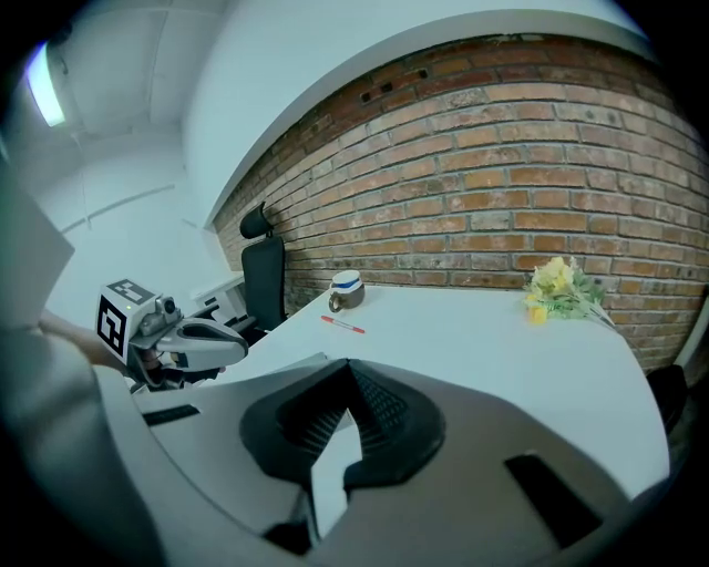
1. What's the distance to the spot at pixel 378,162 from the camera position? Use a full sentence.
The spot at pixel 378,162 sits 47.9 cm from the camera.
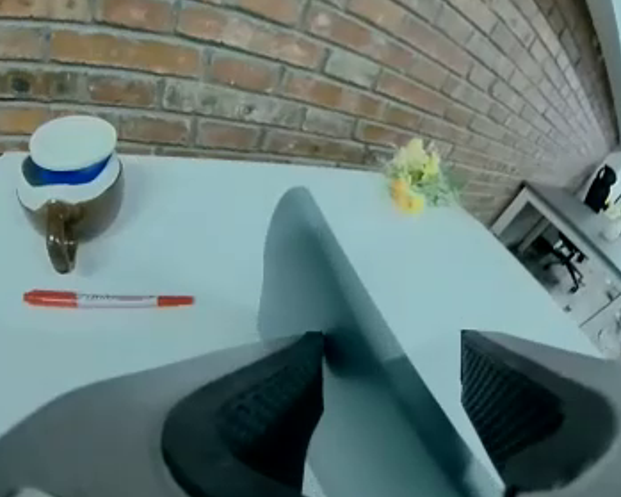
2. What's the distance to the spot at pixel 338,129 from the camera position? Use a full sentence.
The spot at pixel 338,129 sits 52.8 cm from the camera.
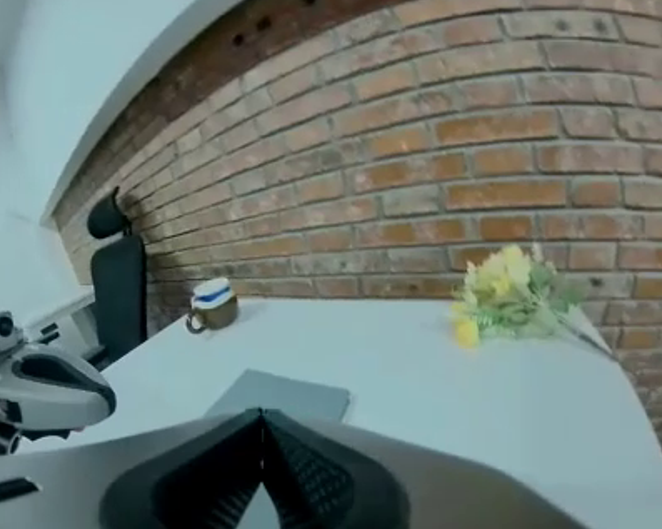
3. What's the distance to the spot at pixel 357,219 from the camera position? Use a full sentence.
The spot at pixel 357,219 sits 55.6 cm from the camera.
